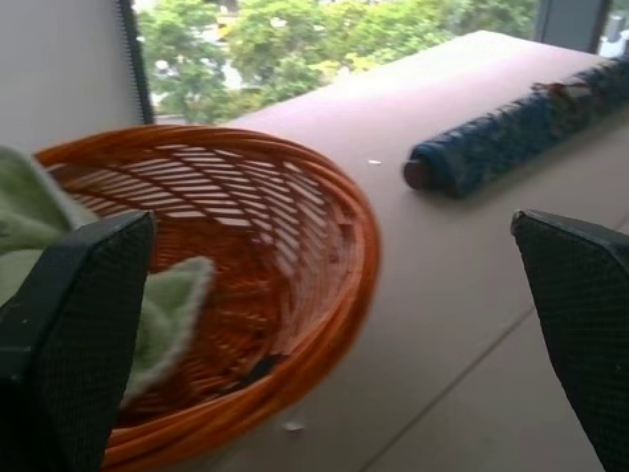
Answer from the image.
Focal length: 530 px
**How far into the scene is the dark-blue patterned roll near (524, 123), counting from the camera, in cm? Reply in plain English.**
Looks like 52.6 cm.

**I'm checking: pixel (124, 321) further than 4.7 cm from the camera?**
Yes

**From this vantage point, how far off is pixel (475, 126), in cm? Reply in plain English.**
It's roughly 50.0 cm from the lens.

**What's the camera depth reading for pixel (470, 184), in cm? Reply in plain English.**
Roughly 48.1 cm.

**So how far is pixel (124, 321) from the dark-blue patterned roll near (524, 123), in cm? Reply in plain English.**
Looks like 51.7 cm.

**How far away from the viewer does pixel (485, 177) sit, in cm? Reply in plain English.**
Roughly 49.3 cm from the viewpoint.

